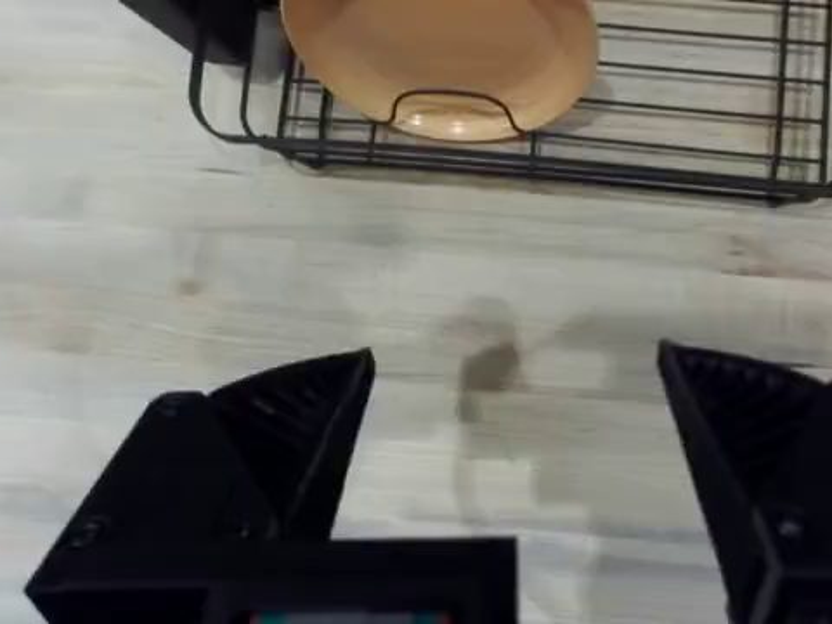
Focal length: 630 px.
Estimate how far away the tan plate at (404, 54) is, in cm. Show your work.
Actual size: about 17.4 cm
Opposite edges: (307, 70), (593, 70)
Size in the image = 593 - 307 = 286 px
Distance from the camera = focal length * actual size / size in the image = 630 * 17.4 / 286 = 38.3 cm
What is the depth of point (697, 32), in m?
0.453
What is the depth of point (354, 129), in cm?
45.1
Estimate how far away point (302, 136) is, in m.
0.453
